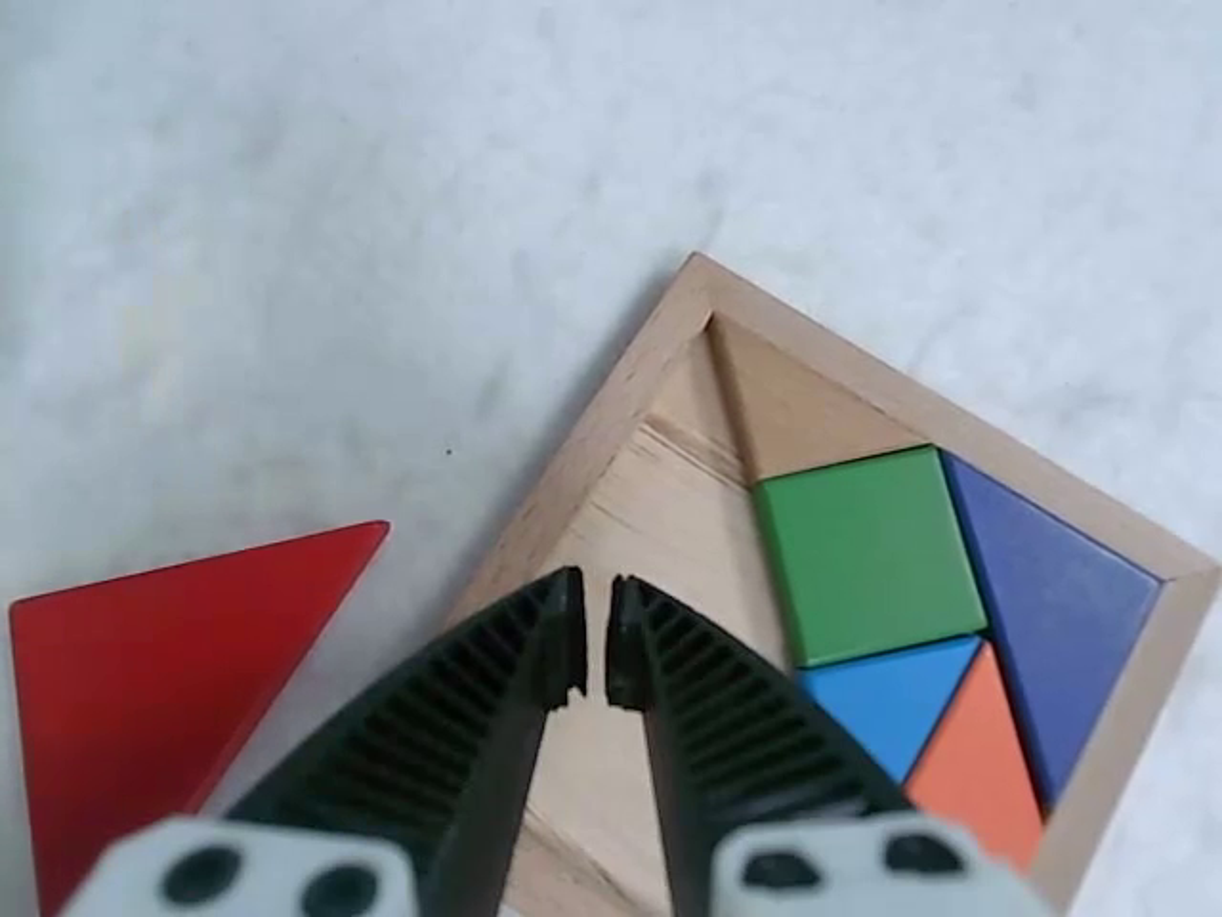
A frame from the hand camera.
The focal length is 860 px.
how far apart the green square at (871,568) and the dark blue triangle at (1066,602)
around 1.4 inches

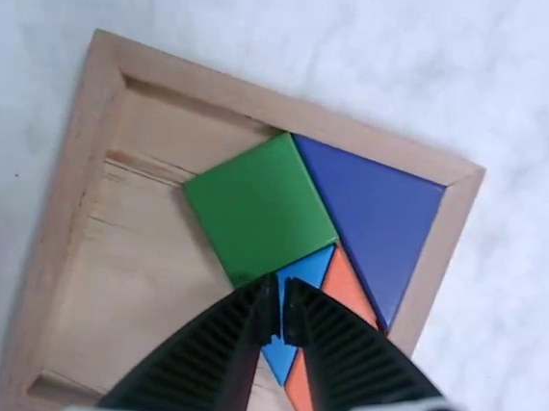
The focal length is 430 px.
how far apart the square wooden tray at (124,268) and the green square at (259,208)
around 1.9 inches

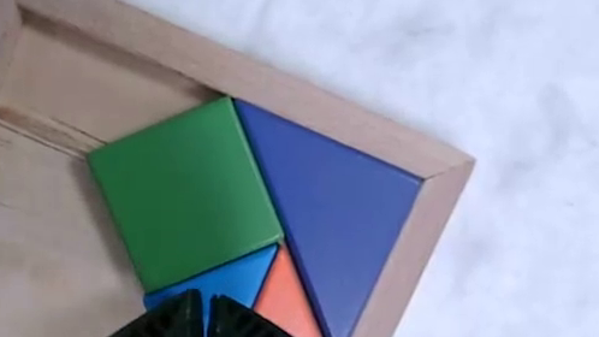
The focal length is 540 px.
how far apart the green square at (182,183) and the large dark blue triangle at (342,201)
around 1.4 inches

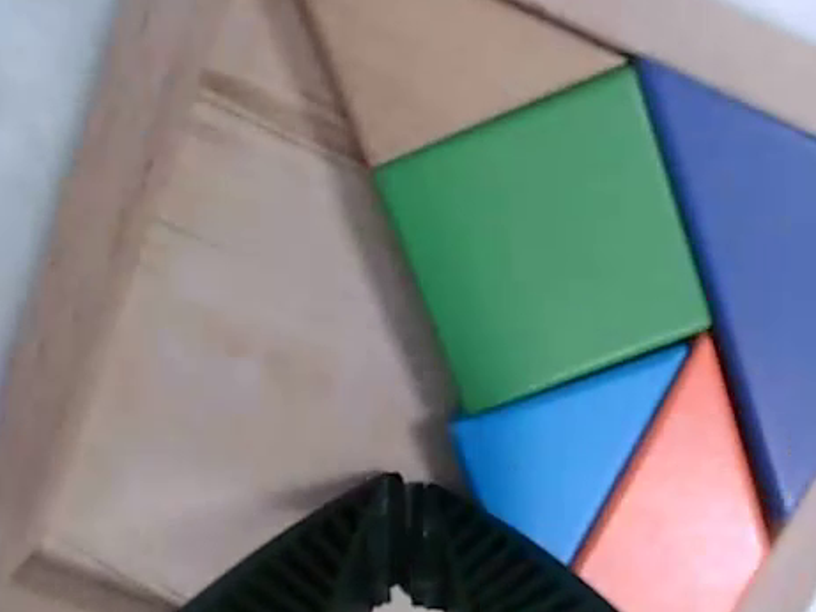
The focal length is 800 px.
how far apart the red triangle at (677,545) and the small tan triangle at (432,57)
around 2.8 inches

